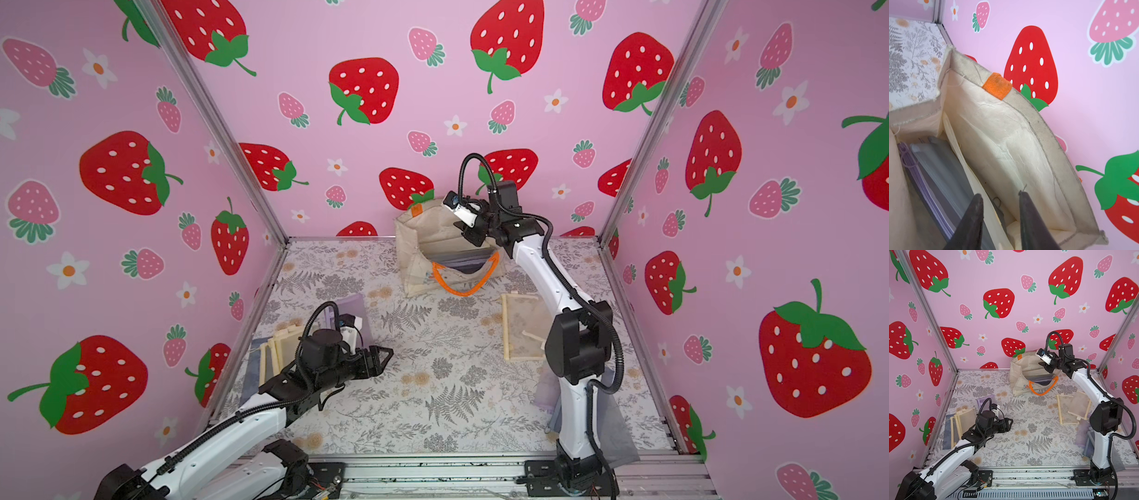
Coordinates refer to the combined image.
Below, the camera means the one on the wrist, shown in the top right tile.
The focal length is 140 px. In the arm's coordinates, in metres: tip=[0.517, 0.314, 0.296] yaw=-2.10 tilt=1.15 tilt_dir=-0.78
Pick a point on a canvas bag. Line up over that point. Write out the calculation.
Canvas bag: at (1008, 134)
Spot straight below the gripper: (950, 216)
Gap right in the picture: about 0.080 m
Gap up in the picture: about 0.133 m
Picture right, in the arm's axes = (cos(yaw), sin(yaw)) = (cos(-2.10), sin(-2.10)) = (-0.505, -0.863)
Picture up, in the arm's axes = (-sin(yaw), cos(yaw)) = (0.863, -0.505)
Move = gap right * picture right + gap up * picture up = 0.080 * (-0.505, -0.863) + 0.133 * (0.863, -0.505) = (0.074, -0.136) m
Goal = tip + move = (0.517, 0.314) + (0.074, -0.136) = (0.591, 0.178) m
Distance to move = sqrt(0.074^2 + (-0.136)^2) = 0.155 m
Lined up already (within 0.02 m)? 0.155 >= 0.02, so no
